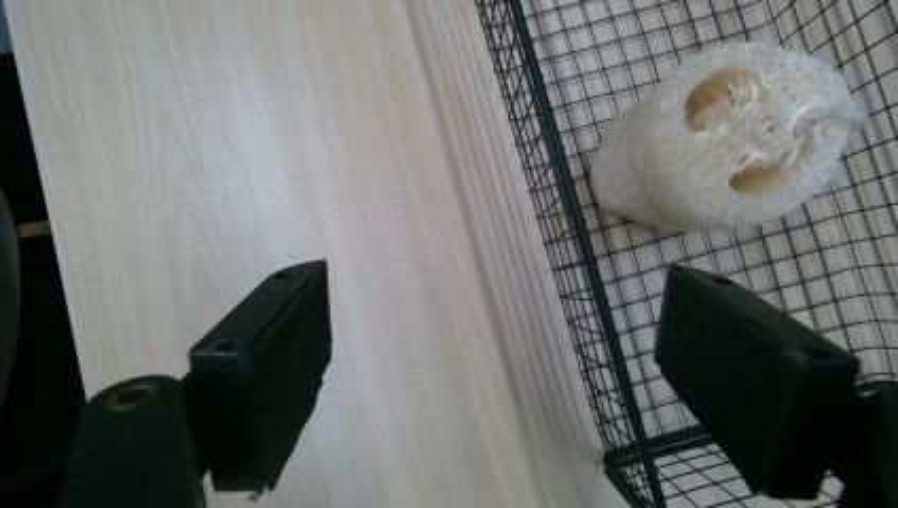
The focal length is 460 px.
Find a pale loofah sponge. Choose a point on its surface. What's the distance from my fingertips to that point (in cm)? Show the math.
Where the fingertips would meet: pixel (484, 280), depth ≈ 11.2 cm
Pale loofah sponge: pixel (719, 153), depth ≈ 15.6 cm
Forward = object depth − fingertip depth = 15.6 − 11.2 = 4.4 cm
Right of the fingertips ≈ 8.3 cm
Down from the fingertips ≈ -4.1 cm
Total distance = √(forward² + right² + down²) = √(4.4² + 8.3² + (-4.1)²) = 10.2 cm
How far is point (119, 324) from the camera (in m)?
0.233
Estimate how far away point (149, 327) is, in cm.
23.3
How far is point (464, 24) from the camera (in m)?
0.243
